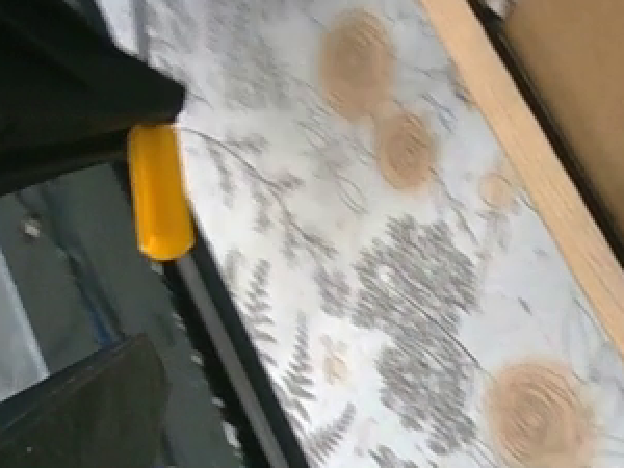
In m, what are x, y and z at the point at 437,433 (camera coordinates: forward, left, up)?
(0.320, -0.046, -0.072)

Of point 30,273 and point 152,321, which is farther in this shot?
point 30,273

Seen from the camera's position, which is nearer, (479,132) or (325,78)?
(479,132)

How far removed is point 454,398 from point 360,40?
0.445 feet

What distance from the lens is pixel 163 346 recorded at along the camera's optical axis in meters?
0.44

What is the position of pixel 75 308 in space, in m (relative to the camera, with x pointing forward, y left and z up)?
(0.484, 0.120, -0.039)

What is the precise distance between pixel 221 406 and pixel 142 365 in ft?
0.90

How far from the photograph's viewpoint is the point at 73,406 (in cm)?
11.7

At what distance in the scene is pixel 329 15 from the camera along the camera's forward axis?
0.35 metres

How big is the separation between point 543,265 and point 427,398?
2.78 inches

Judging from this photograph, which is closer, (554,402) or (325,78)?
(554,402)

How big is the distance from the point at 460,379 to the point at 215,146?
0.16 meters

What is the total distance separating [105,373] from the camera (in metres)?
0.13

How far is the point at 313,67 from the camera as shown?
35.6 centimetres

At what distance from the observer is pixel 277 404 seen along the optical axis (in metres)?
0.39

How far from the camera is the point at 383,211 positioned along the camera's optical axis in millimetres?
333

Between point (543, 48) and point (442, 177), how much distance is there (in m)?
0.06

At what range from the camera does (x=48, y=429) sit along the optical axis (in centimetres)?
10.9

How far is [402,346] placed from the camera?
33.0cm

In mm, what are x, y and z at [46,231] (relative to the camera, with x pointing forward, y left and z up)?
(501, 139, 1)

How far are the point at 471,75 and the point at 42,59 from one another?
5.24 inches

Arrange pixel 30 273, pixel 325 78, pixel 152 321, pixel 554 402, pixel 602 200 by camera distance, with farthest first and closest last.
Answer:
pixel 30 273, pixel 152 321, pixel 325 78, pixel 554 402, pixel 602 200

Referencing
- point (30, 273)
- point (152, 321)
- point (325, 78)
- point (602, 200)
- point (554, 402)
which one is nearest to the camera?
point (602, 200)
